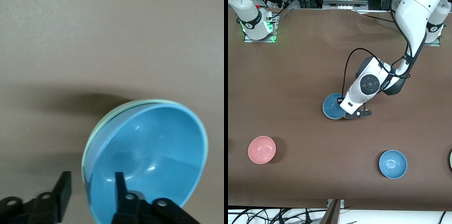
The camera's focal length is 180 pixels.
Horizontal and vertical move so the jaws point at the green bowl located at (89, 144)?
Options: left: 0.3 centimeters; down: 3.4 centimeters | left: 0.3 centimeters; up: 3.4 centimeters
left: 0.3 centimeters; up: 3.4 centimeters
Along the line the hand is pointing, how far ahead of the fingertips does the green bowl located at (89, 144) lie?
0.8 centimeters
